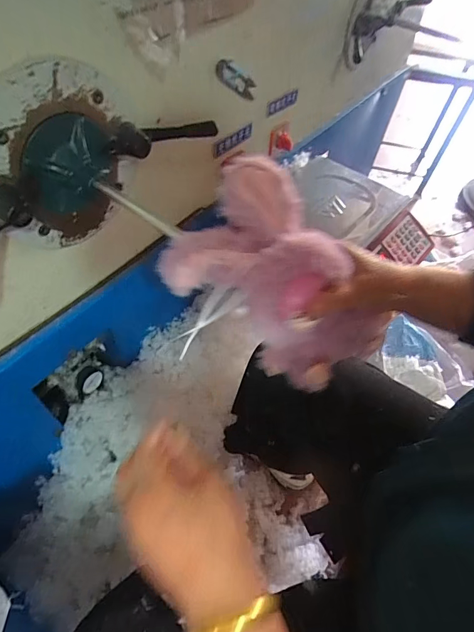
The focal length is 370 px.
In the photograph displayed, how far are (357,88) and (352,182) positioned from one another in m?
0.385

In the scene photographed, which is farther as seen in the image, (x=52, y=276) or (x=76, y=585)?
(x=76, y=585)

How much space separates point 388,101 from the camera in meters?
1.169

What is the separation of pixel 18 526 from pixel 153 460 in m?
0.616

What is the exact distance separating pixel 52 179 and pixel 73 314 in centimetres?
20.9

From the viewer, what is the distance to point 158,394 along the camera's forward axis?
66.7cm

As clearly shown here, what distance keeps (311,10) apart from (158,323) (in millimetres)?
602

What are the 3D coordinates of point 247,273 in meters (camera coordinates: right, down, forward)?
(0.009, -0.036, 0.311)

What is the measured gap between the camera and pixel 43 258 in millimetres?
453

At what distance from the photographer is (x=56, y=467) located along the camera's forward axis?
0.673m

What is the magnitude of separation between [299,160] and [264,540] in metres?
0.834

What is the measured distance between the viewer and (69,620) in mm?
664

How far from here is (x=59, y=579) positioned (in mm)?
686

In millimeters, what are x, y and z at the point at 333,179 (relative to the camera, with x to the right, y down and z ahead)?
(206, -290, 786)

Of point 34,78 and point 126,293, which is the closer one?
point 34,78

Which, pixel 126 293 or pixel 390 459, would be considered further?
pixel 126 293

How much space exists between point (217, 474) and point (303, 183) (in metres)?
0.644

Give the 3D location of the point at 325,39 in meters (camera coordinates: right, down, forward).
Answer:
(0.174, -0.547, 0.731)

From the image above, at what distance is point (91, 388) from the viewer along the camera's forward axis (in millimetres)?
694

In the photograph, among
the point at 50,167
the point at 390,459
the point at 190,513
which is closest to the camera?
the point at 190,513

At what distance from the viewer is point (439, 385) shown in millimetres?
1021

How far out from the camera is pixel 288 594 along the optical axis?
17.08 inches

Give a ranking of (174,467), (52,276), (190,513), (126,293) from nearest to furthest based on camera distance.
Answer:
(190,513) < (174,467) < (52,276) < (126,293)
